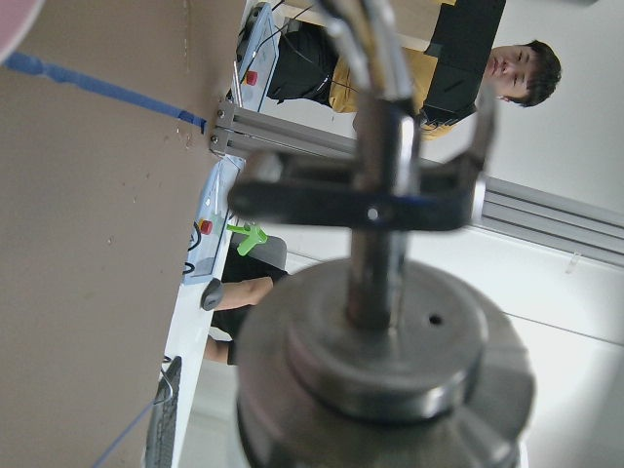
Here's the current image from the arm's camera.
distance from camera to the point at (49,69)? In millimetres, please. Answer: 274 mm
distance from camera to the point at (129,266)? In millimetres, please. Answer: 416 mm
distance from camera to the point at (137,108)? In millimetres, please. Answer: 386 mm
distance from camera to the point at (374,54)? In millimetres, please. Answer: 130 mm
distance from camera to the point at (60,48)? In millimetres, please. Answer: 281 mm
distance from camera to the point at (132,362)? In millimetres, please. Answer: 456 mm
